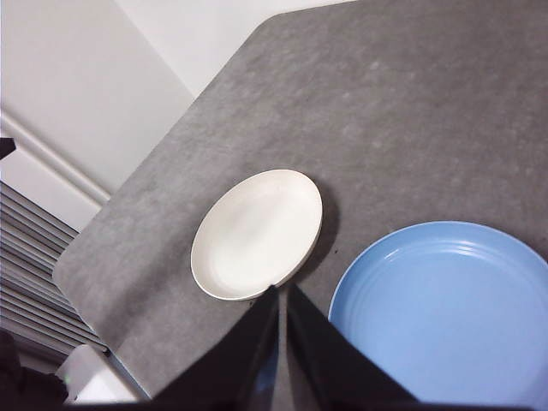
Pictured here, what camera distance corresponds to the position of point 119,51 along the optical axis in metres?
1.305

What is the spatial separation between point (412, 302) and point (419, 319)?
0.057ft

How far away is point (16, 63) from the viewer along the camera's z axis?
1101 millimetres

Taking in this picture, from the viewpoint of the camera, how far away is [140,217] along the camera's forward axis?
70.4 centimetres

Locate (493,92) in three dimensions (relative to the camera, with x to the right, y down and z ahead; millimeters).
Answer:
(258, -136, 472)

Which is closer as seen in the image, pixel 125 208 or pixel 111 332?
pixel 111 332

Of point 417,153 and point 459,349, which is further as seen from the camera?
point 417,153

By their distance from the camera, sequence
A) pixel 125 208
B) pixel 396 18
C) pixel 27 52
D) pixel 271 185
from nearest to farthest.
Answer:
pixel 271 185 → pixel 396 18 → pixel 125 208 → pixel 27 52

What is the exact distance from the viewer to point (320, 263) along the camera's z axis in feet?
1.486

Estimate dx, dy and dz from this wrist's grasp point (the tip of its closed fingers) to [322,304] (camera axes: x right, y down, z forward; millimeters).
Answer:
(44, 79, 297)

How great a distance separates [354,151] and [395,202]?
0.112 meters

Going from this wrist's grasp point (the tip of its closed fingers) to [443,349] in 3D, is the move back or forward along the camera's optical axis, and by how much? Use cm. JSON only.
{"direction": "forward", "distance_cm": 21.0}

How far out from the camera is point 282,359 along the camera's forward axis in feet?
1.333

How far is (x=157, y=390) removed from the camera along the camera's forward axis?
461 mm

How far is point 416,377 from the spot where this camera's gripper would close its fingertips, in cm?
26.4

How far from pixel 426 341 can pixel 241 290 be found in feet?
0.709

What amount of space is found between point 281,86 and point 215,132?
154mm

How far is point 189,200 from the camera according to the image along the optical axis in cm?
66.0

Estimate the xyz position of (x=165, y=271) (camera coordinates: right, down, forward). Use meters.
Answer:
(-0.174, 0.102, 0.583)

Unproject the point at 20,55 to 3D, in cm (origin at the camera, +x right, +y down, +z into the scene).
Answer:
(-74.3, -42.7, 110.4)

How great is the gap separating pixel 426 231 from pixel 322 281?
4.97 inches

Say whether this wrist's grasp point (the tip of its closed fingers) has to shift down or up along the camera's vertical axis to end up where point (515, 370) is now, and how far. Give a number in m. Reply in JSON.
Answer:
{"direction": "down", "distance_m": 0.099}

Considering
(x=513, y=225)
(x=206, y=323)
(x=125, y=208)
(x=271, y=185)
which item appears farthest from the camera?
(x=125, y=208)

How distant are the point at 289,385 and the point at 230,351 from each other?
33.9 cm

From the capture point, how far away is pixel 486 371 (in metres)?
0.309

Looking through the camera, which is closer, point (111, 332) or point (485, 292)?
point (485, 292)

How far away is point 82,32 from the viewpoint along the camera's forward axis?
3.970 feet
